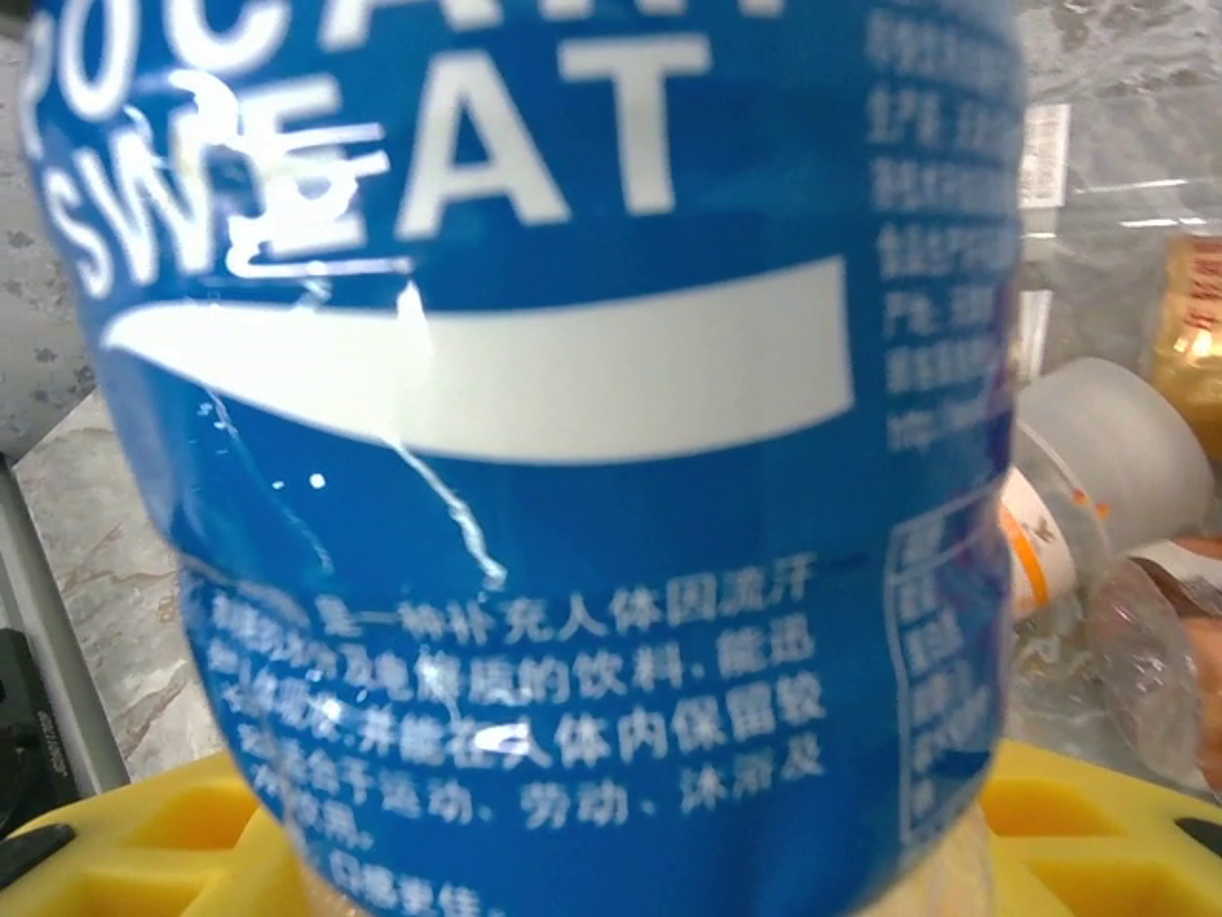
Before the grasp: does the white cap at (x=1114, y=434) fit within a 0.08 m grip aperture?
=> yes
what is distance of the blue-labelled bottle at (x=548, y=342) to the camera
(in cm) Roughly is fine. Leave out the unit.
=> 5
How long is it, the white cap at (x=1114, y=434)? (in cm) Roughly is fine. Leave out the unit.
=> 6
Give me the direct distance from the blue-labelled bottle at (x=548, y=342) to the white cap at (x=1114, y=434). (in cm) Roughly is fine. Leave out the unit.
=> 21
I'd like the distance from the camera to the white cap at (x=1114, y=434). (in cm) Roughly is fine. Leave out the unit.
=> 20
